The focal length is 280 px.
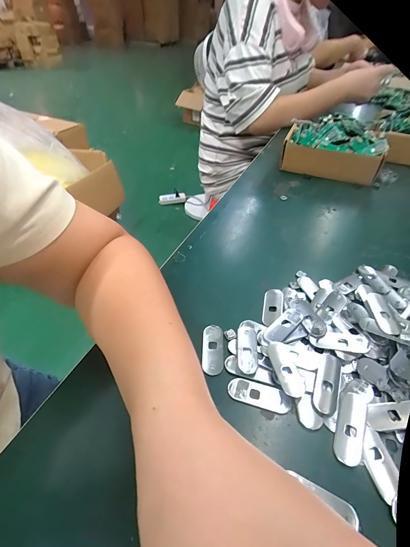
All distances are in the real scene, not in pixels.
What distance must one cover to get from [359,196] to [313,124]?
6.13 inches

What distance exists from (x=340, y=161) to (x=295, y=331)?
358 mm

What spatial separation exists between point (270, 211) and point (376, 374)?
0.27 metres

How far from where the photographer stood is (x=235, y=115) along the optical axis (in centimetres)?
69.0

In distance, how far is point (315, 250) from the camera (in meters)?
0.40

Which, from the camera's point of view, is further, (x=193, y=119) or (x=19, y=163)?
(x=193, y=119)

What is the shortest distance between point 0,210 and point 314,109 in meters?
0.82

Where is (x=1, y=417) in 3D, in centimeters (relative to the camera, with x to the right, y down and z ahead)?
(-20.2, 14.2, 27.9)

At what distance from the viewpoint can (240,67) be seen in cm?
62.7

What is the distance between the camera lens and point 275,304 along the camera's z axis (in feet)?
0.96

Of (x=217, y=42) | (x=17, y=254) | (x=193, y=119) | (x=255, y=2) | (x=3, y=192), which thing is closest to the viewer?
(x=3, y=192)

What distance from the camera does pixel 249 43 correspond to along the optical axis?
60.0 centimetres

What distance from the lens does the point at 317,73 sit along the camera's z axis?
2.938 ft

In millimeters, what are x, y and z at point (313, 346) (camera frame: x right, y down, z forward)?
(99, 66, 256)

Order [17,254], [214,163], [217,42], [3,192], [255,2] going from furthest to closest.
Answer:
1. [214,163]
2. [217,42]
3. [255,2]
4. [17,254]
5. [3,192]

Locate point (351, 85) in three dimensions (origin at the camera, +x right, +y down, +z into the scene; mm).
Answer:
(346, -444, 666)

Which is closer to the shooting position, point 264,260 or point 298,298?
point 298,298

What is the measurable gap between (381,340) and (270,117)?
23.87 inches

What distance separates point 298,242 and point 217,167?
0.56 meters

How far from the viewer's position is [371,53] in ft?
4.71

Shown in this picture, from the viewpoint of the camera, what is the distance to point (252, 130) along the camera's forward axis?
2.471 feet

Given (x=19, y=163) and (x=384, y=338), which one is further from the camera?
(x=384, y=338)

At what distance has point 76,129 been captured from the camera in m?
1.49
